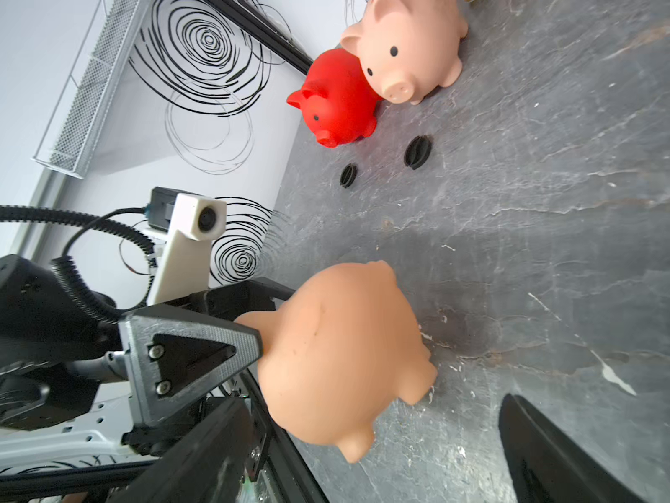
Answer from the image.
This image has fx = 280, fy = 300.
Relative to the fingertips, the closer of the pale pink piggy bank at (405, 37) and the peach-tan piggy bank at (344, 359) is the peach-tan piggy bank.
The red piggy bank at (336, 98) lies to the gripper's left.
Ignoring sideways offset, the red piggy bank at (336, 98) is ahead of the fingertips along the approach axis by 345 mm.
